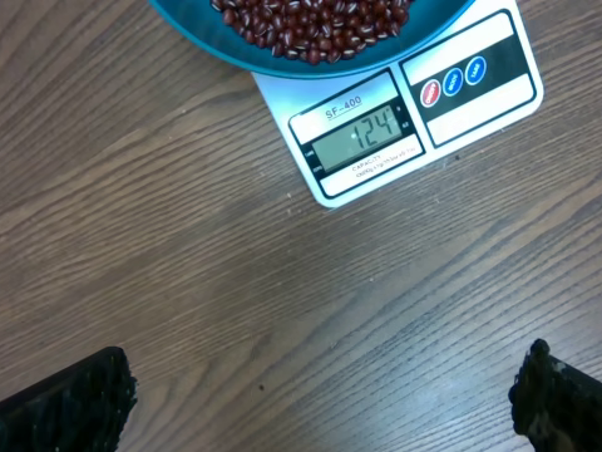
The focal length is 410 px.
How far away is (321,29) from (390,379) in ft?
0.771

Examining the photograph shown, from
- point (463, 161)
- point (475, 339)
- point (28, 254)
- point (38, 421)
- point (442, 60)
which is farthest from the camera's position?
point (28, 254)

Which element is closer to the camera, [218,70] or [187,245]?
[218,70]

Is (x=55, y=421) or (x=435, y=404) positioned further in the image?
(x=435, y=404)

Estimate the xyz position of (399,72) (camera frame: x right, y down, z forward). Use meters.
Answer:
(0.058, -0.090, 0.235)

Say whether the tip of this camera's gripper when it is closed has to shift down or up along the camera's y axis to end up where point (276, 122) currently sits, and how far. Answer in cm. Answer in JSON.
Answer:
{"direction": "up", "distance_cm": 9.7}

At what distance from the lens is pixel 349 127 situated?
0.246m

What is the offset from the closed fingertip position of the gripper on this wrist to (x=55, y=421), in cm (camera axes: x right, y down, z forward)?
(-5.0, 0.1, -2.0)

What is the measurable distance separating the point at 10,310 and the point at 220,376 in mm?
161

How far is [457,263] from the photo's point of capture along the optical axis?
272mm

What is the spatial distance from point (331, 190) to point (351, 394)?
0.503ft

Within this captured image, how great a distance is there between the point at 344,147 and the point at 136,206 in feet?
0.491

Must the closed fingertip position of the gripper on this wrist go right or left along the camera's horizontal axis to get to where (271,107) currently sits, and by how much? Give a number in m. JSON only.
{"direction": "left", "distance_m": 0.024}

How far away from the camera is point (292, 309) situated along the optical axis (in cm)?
29.0

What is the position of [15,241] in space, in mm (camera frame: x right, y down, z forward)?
(-202, 11, 304)

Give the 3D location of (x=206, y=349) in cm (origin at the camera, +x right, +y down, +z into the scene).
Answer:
(-6.9, 9.0, 30.3)

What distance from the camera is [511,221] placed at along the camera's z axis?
0.863 feet

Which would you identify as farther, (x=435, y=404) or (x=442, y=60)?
(x=435, y=404)

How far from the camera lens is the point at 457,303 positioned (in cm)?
27.7

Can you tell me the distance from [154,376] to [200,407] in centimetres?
4.1

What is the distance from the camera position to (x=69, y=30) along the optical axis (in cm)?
27.4

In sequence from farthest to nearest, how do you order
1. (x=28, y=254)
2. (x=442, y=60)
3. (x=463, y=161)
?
(x=28, y=254) > (x=463, y=161) > (x=442, y=60)

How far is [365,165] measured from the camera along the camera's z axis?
0.252 meters

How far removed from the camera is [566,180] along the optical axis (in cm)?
25.4

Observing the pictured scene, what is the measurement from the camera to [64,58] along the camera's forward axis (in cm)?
27.7

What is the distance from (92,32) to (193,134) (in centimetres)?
9.1

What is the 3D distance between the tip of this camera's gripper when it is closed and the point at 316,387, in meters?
0.221
